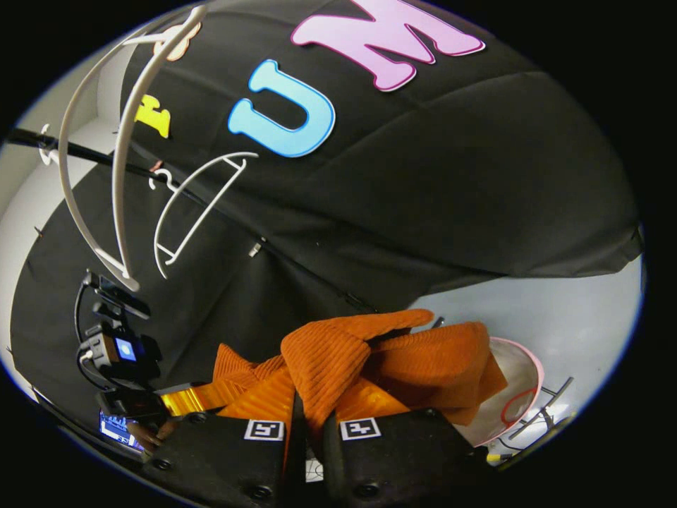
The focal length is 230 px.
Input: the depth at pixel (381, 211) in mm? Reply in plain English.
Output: I'd say 732 millimeters.
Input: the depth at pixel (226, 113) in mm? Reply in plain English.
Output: I'd say 485 millimeters.
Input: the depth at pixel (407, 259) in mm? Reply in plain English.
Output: I'd say 993 millimeters.
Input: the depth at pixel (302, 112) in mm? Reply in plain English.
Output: I'd say 457 millimeters.
